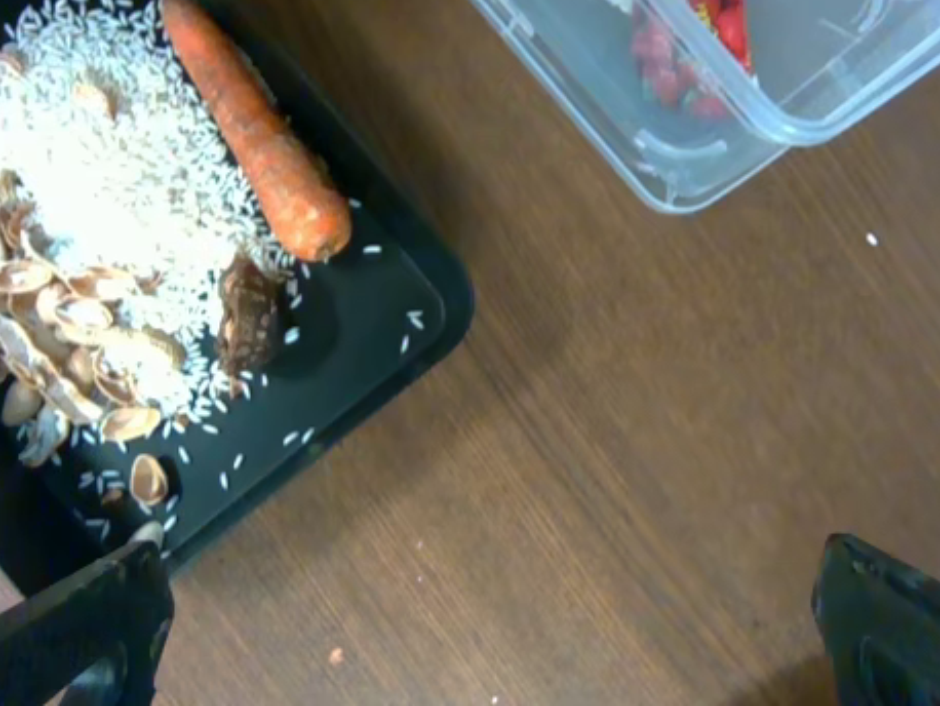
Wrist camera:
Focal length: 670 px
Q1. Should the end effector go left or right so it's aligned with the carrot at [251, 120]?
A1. Left

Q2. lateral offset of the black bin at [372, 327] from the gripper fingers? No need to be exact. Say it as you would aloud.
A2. Five centimetres left

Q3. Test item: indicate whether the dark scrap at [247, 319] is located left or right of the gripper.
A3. Left

